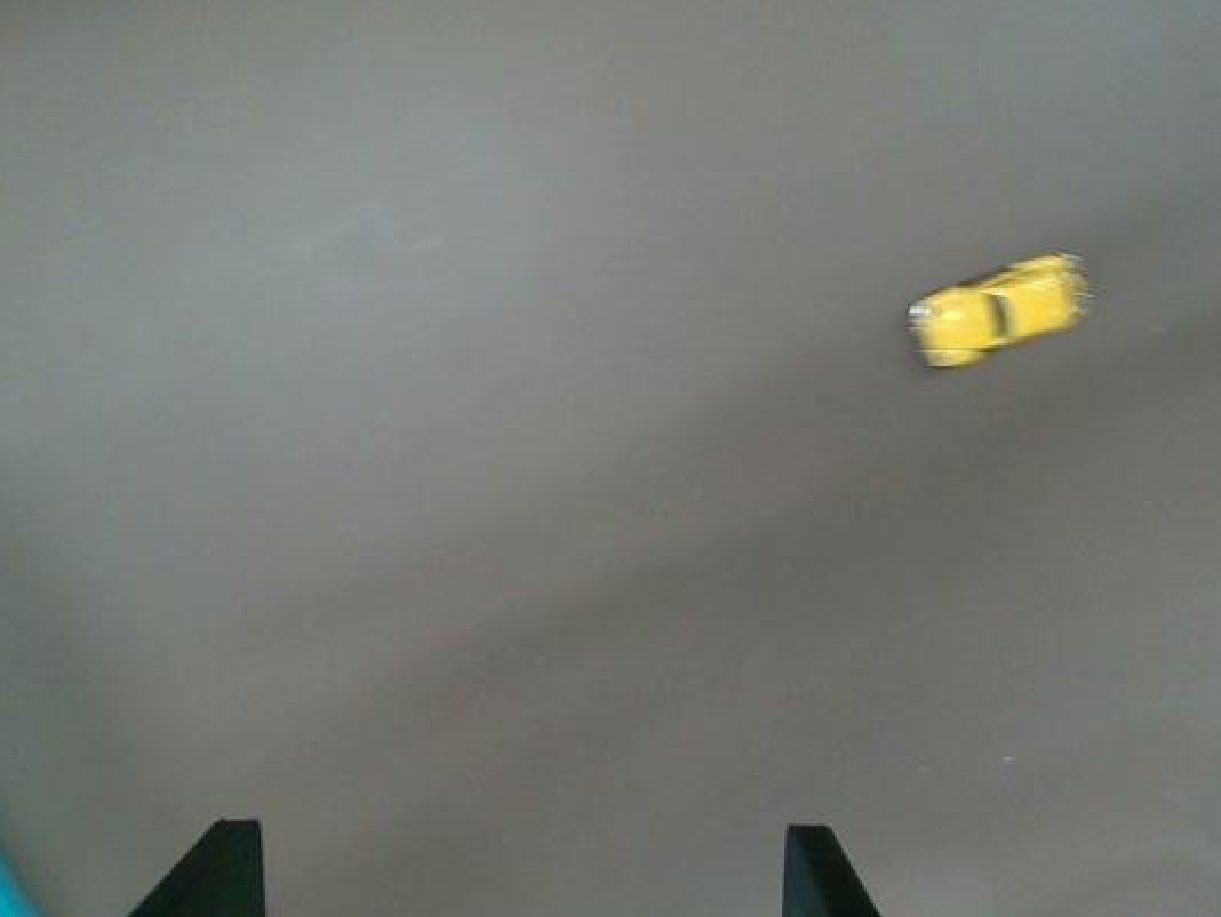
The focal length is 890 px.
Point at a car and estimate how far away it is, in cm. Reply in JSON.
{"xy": [1036, 296], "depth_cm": 54.3}
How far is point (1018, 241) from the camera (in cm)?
56.2
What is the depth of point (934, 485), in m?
0.58
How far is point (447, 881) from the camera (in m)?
0.58
